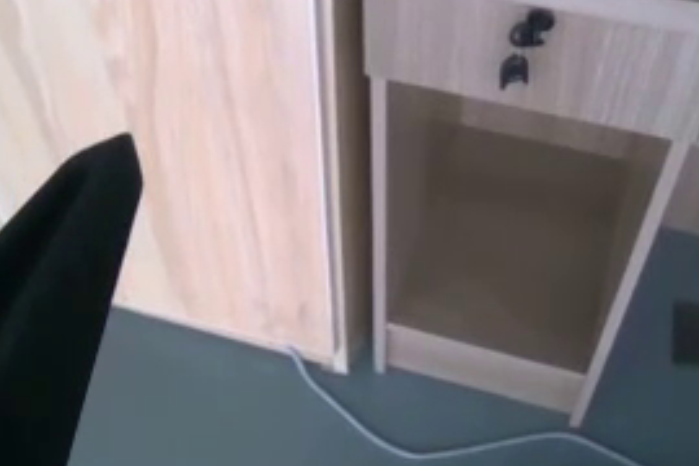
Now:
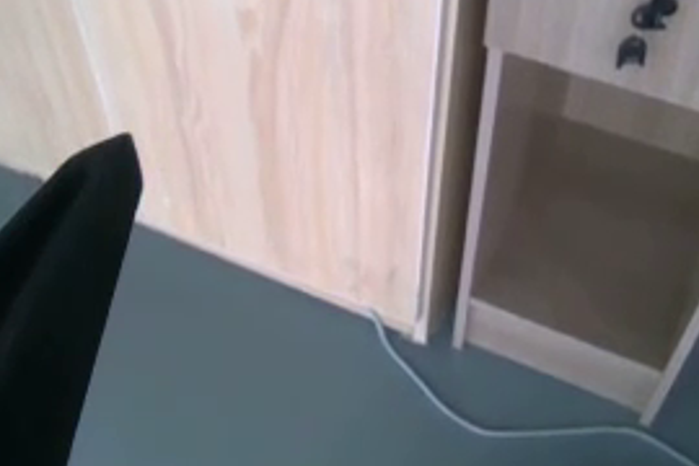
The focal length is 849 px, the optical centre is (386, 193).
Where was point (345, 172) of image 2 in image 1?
[241, 213]
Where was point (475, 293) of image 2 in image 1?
[390, 318]
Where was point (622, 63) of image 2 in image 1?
[506, 82]
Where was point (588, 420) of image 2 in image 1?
[518, 430]
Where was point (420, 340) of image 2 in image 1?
[341, 370]
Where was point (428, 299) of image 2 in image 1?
[343, 328]
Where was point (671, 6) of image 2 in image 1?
[548, 22]
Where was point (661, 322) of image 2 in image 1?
[580, 323]
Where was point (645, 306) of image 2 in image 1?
[561, 309]
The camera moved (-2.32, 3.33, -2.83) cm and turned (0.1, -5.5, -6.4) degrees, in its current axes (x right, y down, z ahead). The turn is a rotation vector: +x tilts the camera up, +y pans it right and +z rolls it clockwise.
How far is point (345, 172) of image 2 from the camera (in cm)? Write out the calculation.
Same point in image 1: (241, 213)
Lens distortion: small
With the camera's turn undone = (241, 213) rotated by (-0.1, 5.5, 6.4) degrees = (322, 203)
Shift in y = 203 - 172 = 31 px
Pixels from centre = 203 - 193 = 10 px
Depth = (focal length · move down - pixels from centre · move ahead) / shift = (849 · 3.33 - 10 · (-2.83)) / 31 = (2827.17 - (-28.3)) / 31 = 2855.47 / 31 = 92.1 cm
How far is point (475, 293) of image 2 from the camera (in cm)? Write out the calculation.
Same point in image 1: (390, 318)
Lens distortion: small
With the camera's turn undone = (390, 318) rotated by (-0.1, 5.5, 6.4) degrees = (457, 324)
Shift in y = 324 - 293 = 31 px
Pixels from centre = 324 - 193 = 131 px
Depth = (focal length · move down - pixels from centre · move ahead) / shift = (849 · 3.33 - 131 · (-2.83)) / 31 = (2827.17 - (-370.73)) / 31 = 3197.9 / 31 = 103.2 cm
